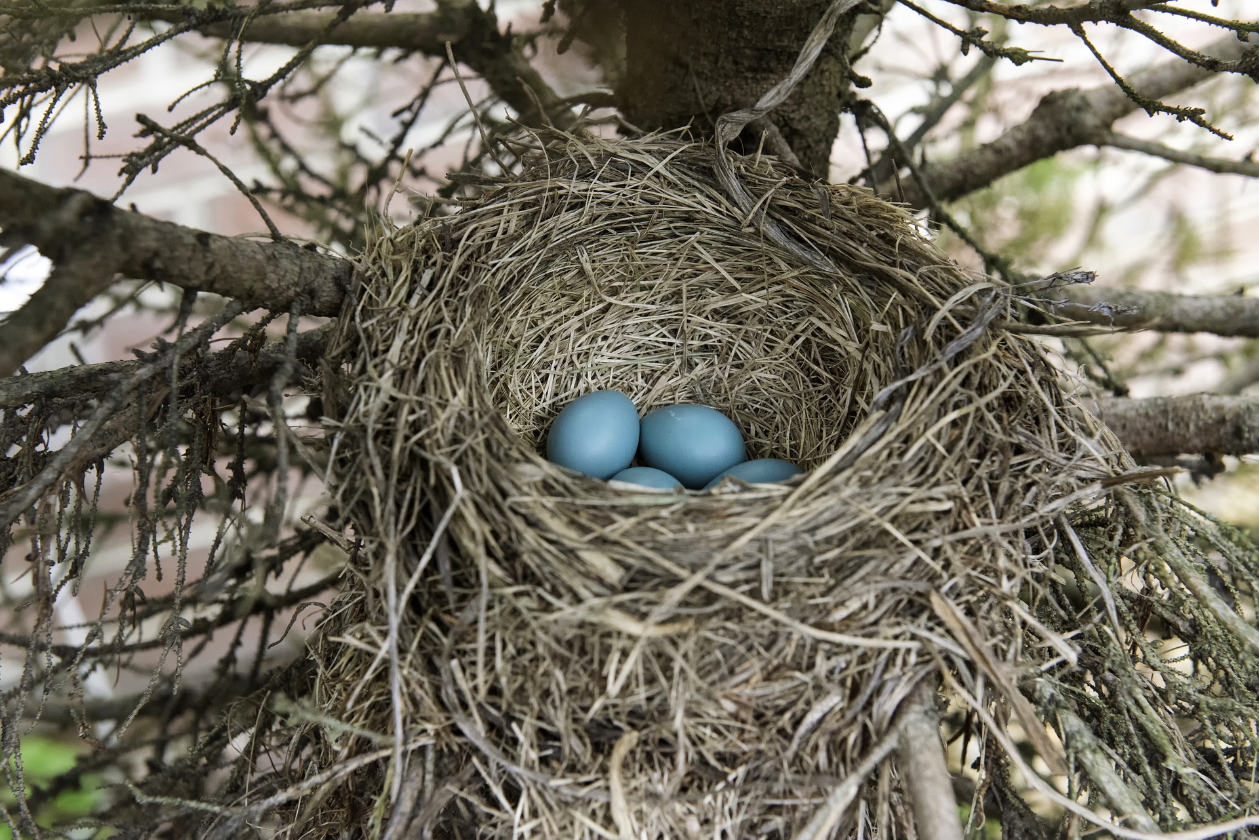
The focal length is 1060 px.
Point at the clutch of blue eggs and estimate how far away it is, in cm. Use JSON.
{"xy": [655, 446], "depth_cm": 26.5}
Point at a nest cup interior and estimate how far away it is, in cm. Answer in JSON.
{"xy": [685, 341], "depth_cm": 27.6}
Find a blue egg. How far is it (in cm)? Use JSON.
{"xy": [690, 442], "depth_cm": 26.0}
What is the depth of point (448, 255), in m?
0.236
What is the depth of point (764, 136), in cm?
25.2
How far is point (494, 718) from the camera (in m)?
0.188
